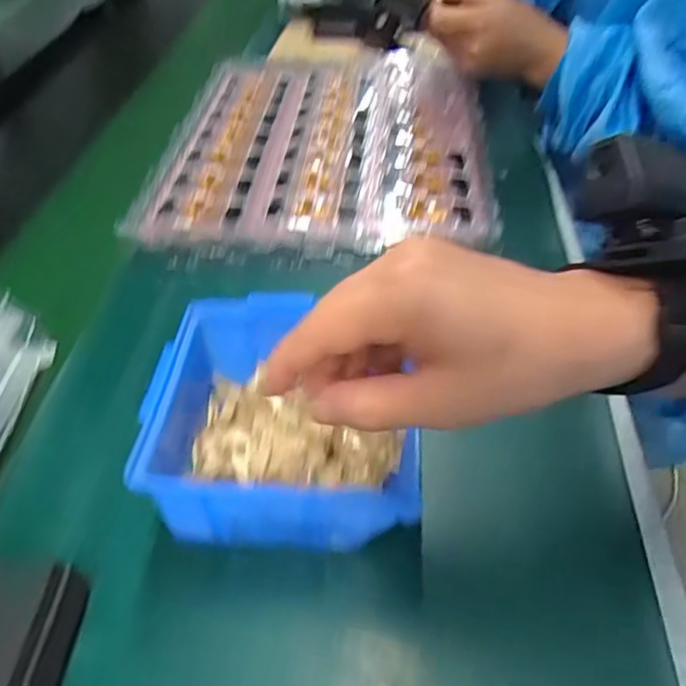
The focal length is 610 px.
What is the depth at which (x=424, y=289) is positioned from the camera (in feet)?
0.673

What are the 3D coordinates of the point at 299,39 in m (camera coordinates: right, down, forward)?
(-0.055, -0.388, 0.782)

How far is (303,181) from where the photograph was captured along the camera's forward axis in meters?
0.515

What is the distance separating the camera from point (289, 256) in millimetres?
467

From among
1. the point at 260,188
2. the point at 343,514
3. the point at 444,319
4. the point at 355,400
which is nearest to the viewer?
the point at 444,319

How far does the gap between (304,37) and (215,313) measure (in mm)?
583

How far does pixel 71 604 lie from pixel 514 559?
22.2 cm

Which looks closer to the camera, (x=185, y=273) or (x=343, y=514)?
(x=343, y=514)

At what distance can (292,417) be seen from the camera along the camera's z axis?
0.988ft

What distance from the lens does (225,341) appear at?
35.2cm

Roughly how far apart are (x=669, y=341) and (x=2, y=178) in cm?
134.3

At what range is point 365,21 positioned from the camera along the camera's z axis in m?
0.815

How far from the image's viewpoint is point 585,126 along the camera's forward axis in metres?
0.533

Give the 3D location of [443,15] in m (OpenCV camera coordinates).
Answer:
(0.085, -0.277, 0.517)

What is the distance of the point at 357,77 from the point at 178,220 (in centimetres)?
30.6

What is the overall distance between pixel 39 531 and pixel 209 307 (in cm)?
15.2

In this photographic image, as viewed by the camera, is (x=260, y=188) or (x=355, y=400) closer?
(x=355, y=400)

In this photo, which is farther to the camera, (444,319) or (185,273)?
(185,273)

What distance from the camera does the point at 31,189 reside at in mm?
1273

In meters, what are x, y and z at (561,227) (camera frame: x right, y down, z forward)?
(0.182, -0.096, 0.510)

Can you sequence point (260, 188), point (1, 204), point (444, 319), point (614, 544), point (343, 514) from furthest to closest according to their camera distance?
point (1, 204) → point (260, 188) → point (614, 544) → point (343, 514) → point (444, 319)

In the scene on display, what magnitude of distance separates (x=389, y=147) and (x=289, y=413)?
34.7 cm

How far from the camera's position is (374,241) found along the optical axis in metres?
0.454
